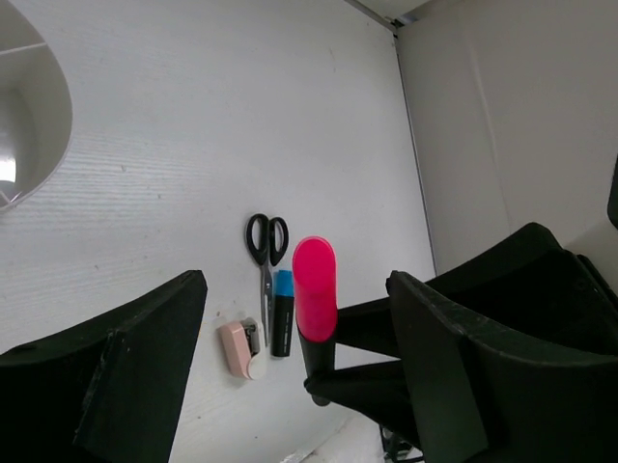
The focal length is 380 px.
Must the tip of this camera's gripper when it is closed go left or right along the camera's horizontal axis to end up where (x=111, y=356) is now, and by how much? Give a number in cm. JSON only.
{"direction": "left", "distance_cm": 3.7}

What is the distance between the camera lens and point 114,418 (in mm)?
81

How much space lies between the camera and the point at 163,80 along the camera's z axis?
38.8 centimetres

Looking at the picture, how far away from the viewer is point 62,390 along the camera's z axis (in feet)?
0.211

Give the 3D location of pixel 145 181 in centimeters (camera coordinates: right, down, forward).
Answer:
(-15.9, -5.3, 36.0)

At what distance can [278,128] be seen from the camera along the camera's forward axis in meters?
0.512

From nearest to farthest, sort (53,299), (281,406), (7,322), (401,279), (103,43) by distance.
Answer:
(401,279) → (7,322) → (53,299) → (103,43) → (281,406)

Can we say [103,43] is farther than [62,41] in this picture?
Yes

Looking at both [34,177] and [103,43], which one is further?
[103,43]

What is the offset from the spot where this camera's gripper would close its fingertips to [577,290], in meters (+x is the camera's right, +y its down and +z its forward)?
(0.117, 0.006, 0.006)

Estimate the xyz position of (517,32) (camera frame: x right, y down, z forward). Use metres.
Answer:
(0.419, -0.418, 0.763)

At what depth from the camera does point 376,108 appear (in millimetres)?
731

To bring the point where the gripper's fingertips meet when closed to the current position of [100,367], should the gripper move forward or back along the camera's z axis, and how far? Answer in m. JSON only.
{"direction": "back", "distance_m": 0.073}

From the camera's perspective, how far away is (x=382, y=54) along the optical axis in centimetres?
78.6

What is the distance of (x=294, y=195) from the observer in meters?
0.520

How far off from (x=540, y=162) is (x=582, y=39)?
230 millimetres

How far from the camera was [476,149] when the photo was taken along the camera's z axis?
32.73 inches

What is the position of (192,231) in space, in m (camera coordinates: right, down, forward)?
(-0.123, -0.005, 0.391)

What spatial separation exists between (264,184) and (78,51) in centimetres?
22.9

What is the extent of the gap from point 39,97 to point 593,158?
2.776 feet

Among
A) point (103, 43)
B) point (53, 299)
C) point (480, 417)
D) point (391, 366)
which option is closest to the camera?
point (480, 417)

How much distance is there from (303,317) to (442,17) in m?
0.941

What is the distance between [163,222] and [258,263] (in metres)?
0.124

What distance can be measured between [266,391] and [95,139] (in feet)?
1.045

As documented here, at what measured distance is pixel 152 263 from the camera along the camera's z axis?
0.355 m

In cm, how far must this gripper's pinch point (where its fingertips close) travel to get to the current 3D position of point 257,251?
30.3

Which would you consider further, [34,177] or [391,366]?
[34,177]
